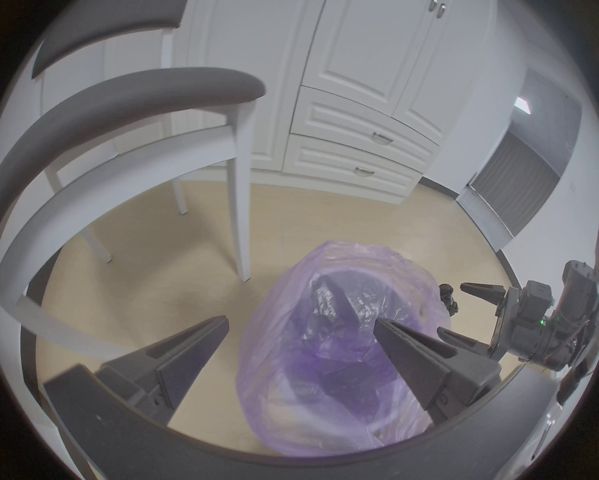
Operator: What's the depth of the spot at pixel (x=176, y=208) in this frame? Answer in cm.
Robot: 53.8 centimetres, roughly.
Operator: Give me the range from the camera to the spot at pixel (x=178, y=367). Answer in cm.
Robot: 4.5 centimetres or so.
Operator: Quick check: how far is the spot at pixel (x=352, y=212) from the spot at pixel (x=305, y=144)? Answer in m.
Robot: ~0.382 metres
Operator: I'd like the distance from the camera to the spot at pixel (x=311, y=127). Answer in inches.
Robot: The spot at pixel (x=311, y=127) sits about 21.5 inches away.
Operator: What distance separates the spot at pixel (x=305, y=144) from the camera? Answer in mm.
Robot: 604 millimetres.
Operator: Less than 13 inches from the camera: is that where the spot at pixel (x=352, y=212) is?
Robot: nope
